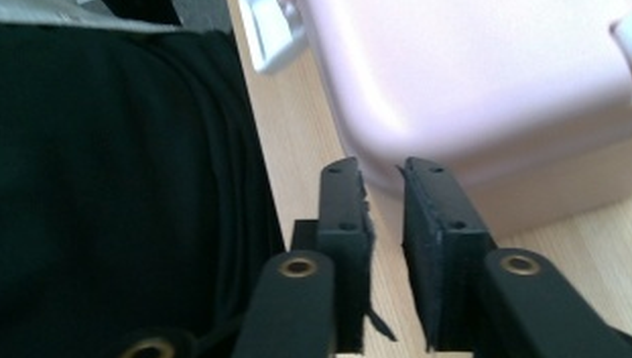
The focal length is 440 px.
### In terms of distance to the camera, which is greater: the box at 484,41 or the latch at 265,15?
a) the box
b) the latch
b

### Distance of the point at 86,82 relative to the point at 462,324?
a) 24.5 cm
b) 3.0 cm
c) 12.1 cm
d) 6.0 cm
a

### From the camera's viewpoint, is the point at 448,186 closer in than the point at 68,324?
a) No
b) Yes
b

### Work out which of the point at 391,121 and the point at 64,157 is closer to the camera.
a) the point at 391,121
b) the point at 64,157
a

